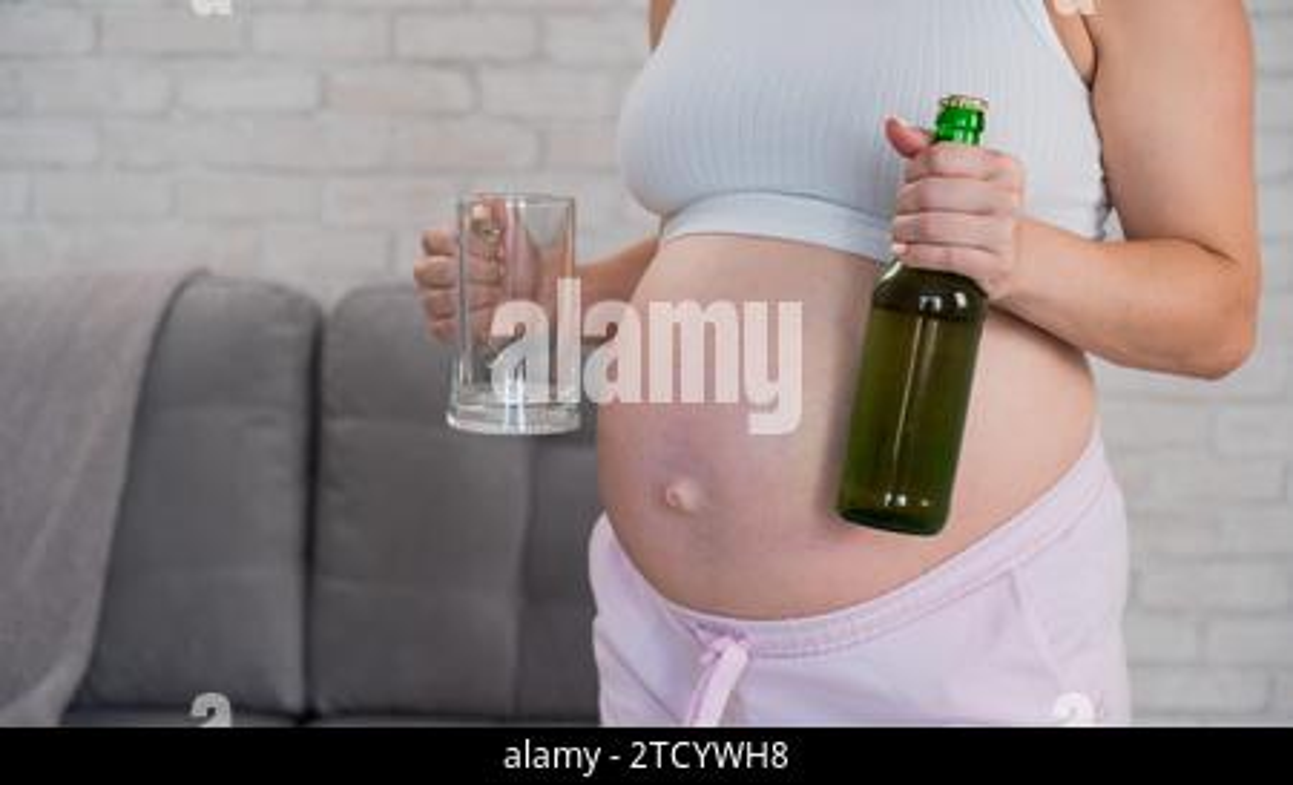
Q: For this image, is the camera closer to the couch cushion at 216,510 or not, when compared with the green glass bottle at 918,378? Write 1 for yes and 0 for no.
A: 0
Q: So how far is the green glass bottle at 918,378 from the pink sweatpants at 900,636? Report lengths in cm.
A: 17
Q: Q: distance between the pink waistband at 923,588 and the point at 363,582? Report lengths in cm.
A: 111
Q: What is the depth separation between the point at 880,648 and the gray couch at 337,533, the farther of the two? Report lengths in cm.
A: 102
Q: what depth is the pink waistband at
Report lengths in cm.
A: 153
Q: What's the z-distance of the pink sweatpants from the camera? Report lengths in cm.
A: 153
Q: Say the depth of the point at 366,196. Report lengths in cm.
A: 266
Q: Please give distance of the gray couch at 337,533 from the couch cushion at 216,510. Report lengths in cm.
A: 12
